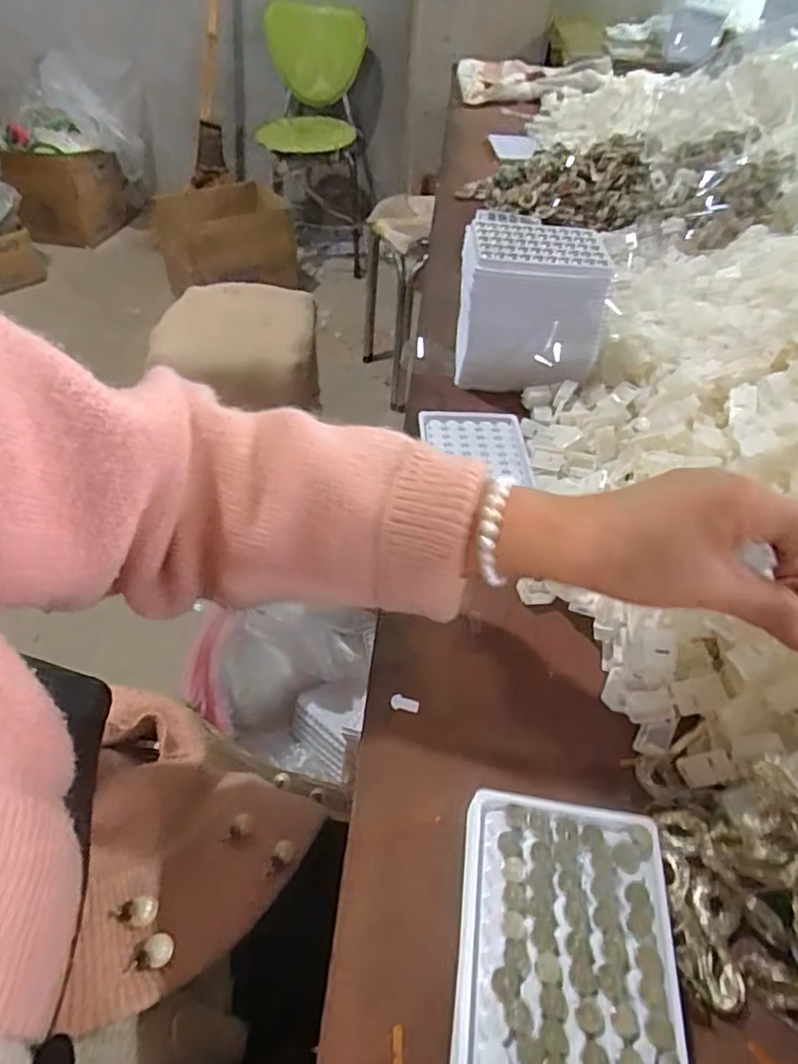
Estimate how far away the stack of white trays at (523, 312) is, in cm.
57.3
